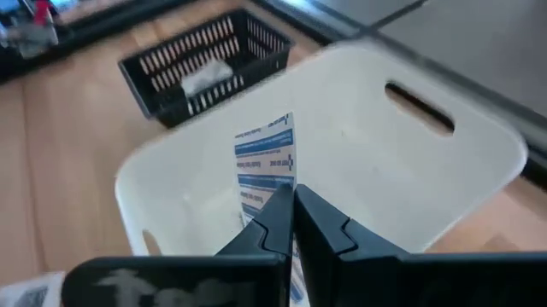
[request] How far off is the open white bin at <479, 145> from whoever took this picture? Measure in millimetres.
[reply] That's 158 millimetres.
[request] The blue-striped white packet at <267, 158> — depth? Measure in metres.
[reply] 0.136 metres, roughly.
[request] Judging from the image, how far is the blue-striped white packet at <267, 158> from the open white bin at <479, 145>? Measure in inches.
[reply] approx 4.8 inches
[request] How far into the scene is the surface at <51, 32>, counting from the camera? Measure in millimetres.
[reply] Depth: 414 millimetres.
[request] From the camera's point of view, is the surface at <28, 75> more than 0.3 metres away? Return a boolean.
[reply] True
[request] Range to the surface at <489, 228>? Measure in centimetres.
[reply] Maybe 19.4 centimetres.
